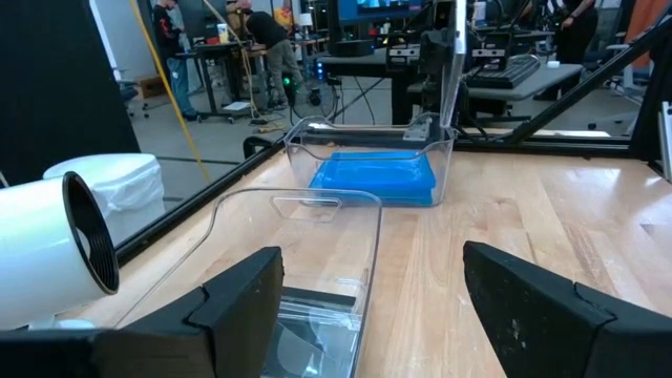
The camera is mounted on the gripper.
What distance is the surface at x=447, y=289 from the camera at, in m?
0.378 meters
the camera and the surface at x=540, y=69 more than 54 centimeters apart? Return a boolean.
true
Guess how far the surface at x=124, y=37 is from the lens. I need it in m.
5.084 meters
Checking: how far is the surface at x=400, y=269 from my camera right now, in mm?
415 millimeters
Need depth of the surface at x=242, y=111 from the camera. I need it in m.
4.783 meters
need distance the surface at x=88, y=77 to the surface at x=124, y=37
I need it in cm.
351.4 centimeters
